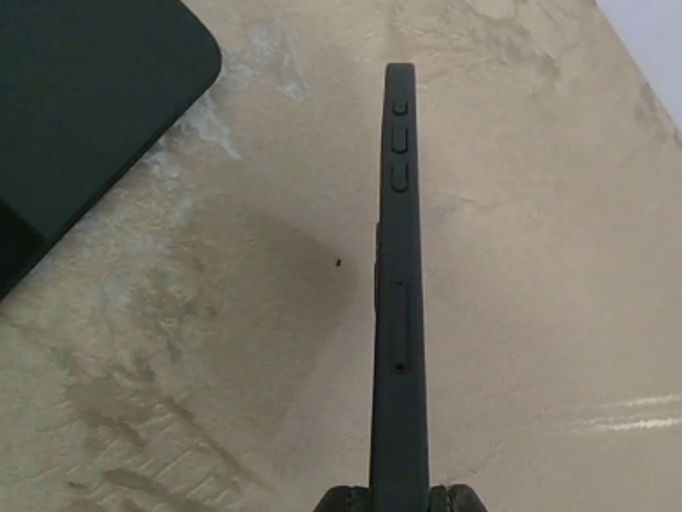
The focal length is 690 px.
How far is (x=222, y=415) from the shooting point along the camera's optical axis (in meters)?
0.183

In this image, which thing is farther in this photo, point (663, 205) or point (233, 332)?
point (663, 205)

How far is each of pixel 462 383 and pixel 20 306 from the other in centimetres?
14.5

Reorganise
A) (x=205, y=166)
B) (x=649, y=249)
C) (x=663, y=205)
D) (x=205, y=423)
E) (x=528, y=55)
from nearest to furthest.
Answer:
(x=205, y=423), (x=205, y=166), (x=528, y=55), (x=649, y=249), (x=663, y=205)

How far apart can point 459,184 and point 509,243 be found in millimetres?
34

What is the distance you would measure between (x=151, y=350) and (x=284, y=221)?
0.059 metres

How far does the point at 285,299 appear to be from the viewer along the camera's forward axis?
0.205 meters

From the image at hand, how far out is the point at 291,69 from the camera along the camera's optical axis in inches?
9.12

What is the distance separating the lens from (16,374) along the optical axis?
156 mm

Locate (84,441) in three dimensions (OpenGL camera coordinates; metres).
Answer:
(-0.059, -0.043, -0.160)

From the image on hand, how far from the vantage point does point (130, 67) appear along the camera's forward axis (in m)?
0.184

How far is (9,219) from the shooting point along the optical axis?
156 millimetres

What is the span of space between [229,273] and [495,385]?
11.3 cm

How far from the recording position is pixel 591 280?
12.22 inches

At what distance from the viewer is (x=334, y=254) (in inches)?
8.71

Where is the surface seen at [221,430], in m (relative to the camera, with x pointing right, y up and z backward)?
(-0.031, -0.046, -0.181)

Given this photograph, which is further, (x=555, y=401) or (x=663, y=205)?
(x=663, y=205)

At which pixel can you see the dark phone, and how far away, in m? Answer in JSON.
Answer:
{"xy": [399, 275], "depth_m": 0.111}
